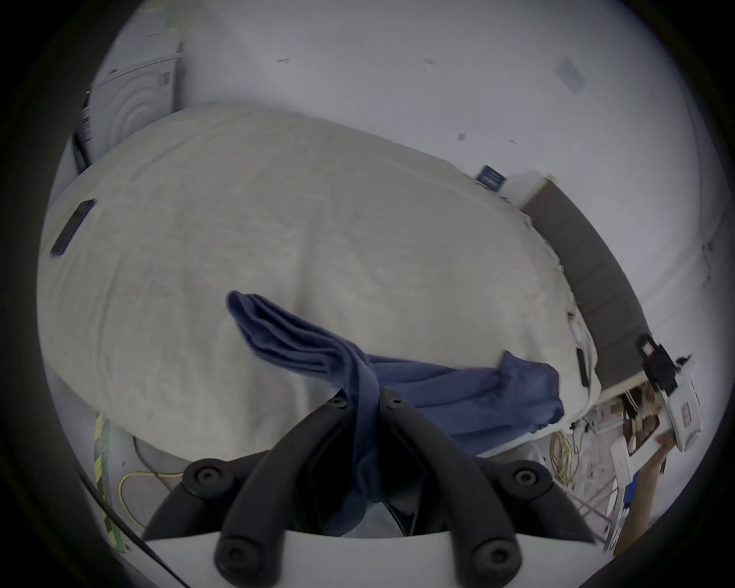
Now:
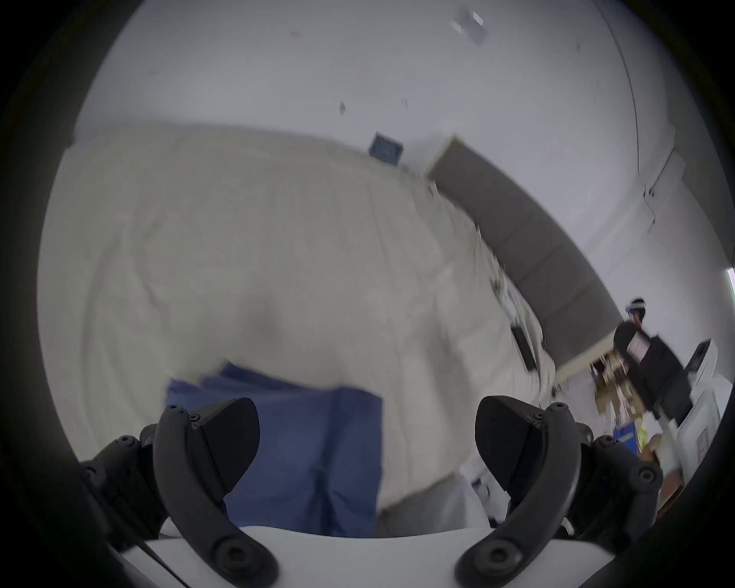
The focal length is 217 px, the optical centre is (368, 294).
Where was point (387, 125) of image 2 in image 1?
[494, 159]
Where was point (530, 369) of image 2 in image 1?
[583, 384]
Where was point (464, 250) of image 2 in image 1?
[551, 283]
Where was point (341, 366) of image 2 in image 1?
[495, 347]
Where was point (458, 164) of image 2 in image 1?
[549, 203]
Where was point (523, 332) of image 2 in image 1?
[583, 355]
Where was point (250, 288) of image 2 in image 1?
[447, 286]
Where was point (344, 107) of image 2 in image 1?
[462, 138]
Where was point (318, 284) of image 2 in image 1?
[480, 292]
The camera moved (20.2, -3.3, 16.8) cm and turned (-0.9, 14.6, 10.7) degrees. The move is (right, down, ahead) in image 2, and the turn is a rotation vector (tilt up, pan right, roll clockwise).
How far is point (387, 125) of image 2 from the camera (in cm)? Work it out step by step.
Same point in image 1: (494, 159)
Lens distortion: too large to triangulate
Depth ≈ 88.3 cm
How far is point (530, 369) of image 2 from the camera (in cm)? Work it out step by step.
Same point in image 1: (583, 384)
Lens distortion: too large to triangulate
Depth ≈ 46.8 cm
